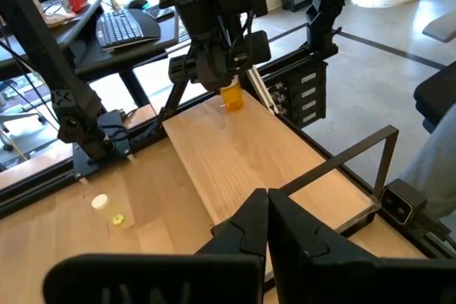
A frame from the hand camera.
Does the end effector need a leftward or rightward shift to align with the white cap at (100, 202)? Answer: left
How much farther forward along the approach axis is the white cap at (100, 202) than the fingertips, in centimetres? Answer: 29.5
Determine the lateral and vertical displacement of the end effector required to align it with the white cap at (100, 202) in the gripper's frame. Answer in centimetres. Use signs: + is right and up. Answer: (-24.5, -17.0)
